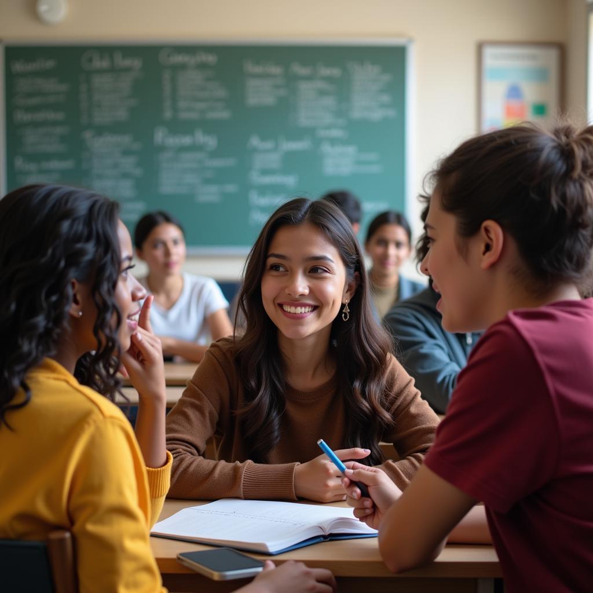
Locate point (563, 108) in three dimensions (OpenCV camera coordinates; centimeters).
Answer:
(173, -122, 497)

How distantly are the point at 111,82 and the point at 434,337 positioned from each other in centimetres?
335

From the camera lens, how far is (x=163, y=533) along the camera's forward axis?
4.26ft

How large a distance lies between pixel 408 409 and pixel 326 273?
14.8 inches

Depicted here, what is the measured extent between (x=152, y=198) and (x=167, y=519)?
12.7ft

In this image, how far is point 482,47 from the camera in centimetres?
495

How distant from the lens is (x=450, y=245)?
1.18 meters

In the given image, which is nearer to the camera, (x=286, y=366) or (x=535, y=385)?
(x=535, y=385)

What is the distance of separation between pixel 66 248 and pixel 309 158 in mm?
4087

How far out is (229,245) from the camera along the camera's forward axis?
16.5 ft

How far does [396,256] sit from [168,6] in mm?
2252

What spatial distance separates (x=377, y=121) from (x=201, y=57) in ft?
3.97

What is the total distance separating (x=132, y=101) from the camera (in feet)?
16.4

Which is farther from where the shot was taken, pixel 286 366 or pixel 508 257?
pixel 286 366

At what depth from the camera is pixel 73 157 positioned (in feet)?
16.5

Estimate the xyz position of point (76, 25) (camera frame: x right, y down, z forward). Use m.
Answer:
(-1.41, -1.74, 4.91)

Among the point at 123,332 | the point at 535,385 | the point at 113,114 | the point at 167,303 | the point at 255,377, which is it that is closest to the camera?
the point at 535,385

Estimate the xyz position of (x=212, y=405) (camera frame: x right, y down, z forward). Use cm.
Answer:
(-19, 25, 176)

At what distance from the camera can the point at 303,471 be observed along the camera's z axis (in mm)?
1521

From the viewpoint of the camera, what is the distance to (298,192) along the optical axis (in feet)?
16.5

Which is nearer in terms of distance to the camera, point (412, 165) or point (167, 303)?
point (167, 303)

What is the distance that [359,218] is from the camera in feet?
14.0

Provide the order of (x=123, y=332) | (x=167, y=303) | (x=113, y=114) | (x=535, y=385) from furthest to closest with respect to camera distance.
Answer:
(x=113, y=114) → (x=167, y=303) → (x=123, y=332) → (x=535, y=385)
